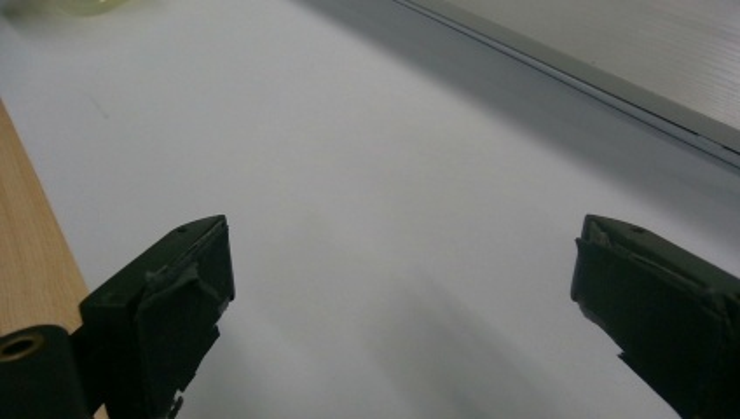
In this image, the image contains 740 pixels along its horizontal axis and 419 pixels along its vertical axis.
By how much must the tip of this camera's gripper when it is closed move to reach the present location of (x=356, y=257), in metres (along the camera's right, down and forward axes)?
(-0.014, 0.014, 0.047)

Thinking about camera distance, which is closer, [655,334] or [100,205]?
[655,334]

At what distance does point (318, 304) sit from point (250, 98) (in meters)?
0.133

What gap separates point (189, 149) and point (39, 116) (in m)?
0.107

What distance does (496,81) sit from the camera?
211mm

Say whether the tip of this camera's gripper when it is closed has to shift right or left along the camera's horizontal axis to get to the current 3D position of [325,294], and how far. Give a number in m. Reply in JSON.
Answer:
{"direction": "left", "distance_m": 0.026}

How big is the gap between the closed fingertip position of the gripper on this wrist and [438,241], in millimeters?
53

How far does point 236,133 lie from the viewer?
20.5cm

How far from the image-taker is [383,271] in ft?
0.510

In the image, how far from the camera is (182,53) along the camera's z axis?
0.251 metres

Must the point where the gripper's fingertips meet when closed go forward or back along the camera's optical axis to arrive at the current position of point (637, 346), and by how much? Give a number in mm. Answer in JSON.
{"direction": "back", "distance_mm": 38}

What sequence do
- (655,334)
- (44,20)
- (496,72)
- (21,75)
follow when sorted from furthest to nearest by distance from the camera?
(44,20) → (21,75) → (496,72) → (655,334)

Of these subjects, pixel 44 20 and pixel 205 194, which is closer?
pixel 205 194

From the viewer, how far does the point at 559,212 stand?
16.4cm

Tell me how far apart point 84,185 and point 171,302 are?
17.0 cm

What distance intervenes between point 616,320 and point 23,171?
0.271m

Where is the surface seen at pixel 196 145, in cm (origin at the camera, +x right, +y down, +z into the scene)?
(-9.3, -3.4, 20.3)

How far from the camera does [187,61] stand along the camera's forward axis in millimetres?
245

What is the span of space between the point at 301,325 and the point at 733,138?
7.77 inches

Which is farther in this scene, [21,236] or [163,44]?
[163,44]

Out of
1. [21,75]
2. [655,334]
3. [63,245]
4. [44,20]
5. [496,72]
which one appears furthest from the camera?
[44,20]

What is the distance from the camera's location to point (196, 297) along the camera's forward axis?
7.5cm

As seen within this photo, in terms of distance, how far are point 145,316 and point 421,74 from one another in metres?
0.197

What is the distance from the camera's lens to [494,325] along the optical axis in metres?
0.140

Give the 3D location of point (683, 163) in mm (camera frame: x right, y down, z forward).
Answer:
(143, -21, 171)

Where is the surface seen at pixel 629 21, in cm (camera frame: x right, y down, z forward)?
(14.2, -10.3, 20.6)

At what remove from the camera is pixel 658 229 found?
0.155 meters
